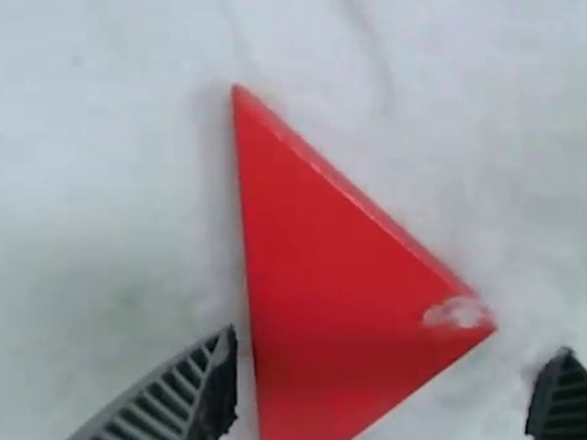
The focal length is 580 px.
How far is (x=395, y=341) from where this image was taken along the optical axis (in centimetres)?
11.3

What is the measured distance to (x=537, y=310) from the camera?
124 mm

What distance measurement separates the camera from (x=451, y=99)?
10.1 cm

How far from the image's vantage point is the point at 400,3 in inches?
3.67

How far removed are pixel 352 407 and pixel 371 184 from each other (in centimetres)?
4.7

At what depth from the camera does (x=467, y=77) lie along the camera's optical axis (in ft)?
0.327

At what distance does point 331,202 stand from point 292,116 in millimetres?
16

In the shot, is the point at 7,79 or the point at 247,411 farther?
the point at 247,411

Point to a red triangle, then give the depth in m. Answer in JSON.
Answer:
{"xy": [339, 297], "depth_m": 0.108}

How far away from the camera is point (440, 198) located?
0.110m

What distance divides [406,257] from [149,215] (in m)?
0.048

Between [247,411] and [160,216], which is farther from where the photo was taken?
[247,411]

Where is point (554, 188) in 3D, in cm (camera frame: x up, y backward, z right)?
(0.6, -11.1, 4.8)

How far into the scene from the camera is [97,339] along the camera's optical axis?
11.9 cm

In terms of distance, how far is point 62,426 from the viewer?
0.130 meters

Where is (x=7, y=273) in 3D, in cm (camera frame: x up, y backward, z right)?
(-1.0, -11.0, -5.5)
